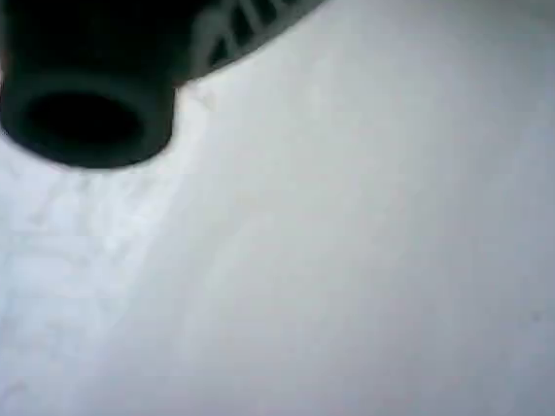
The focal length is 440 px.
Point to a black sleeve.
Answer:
(86, 118)

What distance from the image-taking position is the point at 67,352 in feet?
0.807

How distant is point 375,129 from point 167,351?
0.168 m

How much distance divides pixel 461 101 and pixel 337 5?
3.17 inches

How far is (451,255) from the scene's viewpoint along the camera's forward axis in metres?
0.252

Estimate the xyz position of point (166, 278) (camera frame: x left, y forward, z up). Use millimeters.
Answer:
(61, 241, -39)

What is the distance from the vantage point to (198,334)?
250 millimetres

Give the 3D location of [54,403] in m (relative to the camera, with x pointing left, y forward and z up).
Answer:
(0.128, 0.253, -0.113)

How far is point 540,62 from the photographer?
23.1 centimetres

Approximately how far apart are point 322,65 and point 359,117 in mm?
32

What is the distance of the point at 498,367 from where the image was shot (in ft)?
0.890

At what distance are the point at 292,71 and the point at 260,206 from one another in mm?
71

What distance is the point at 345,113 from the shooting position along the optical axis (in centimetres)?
22.9

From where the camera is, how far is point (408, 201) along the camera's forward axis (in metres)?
0.242

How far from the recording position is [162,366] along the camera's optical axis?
253 millimetres
